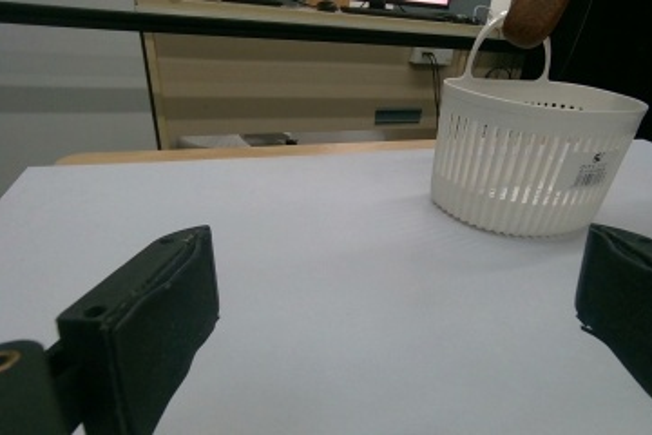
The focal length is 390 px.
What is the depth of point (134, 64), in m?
1.175
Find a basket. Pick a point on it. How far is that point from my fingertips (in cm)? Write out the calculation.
Where the fingertips would meet: pixel (387, 243), depth ≈ 11.4 cm
Basket: pixel (535, 136), depth ≈ 26.2 cm
Ahead = object depth − fingertip depth = 26.2 − 11.4 = 14.8 cm
Right of the fingertips ≈ 11.2 cm
Down from the fingertips ≈ -6.2 cm
Total distance = √(ahead² + right² + down²) = √(14.8² + 11.2² + (-6.2)²) = 19.6 cm
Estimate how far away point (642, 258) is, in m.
0.075
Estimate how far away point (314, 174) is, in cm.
38.4
